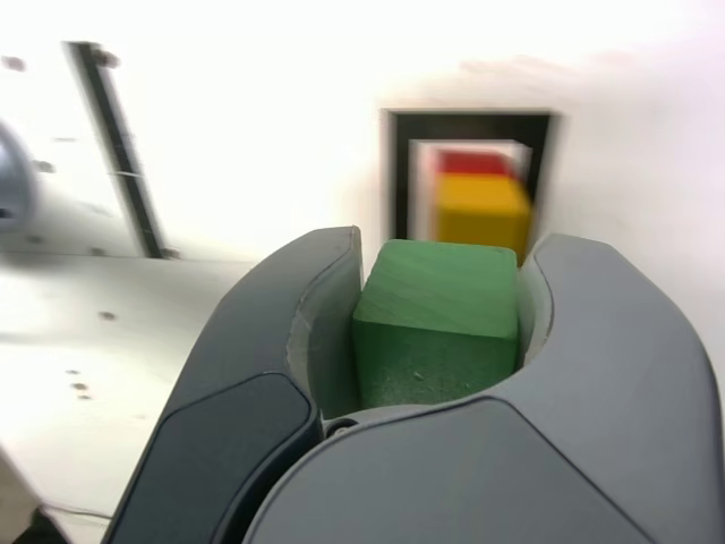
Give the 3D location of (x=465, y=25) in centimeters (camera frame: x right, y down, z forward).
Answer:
(5.5, -12.9, 23.0)

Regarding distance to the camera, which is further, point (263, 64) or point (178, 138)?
point (178, 138)

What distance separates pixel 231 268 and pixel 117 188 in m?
0.10

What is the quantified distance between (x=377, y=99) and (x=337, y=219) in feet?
0.27

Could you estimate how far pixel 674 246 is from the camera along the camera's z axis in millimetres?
279

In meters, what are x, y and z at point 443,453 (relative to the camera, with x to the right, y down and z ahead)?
(0.011, 0.023, 0.056)

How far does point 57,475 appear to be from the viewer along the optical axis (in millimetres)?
556

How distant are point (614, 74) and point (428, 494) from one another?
0.26m

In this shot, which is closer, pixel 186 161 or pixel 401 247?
pixel 401 247

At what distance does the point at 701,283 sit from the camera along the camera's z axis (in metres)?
0.29

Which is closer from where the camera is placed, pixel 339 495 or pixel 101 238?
pixel 339 495

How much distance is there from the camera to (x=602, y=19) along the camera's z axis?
0.22 meters

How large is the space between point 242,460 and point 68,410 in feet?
1.70

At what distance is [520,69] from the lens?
237 millimetres

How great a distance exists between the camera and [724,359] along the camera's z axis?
1.050 ft

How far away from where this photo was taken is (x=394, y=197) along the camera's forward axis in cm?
28.8

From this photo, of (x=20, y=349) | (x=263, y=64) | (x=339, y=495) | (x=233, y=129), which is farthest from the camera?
(x=20, y=349)

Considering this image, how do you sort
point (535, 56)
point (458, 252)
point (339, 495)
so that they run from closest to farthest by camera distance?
point (339, 495) < point (458, 252) < point (535, 56)

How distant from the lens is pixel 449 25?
0.23 metres

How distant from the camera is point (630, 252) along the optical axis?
0.937 feet

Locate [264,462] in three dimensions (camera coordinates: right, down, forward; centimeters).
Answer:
(-1.3, 2.7, 6.2)

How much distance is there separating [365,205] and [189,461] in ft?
0.80

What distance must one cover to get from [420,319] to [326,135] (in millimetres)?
194
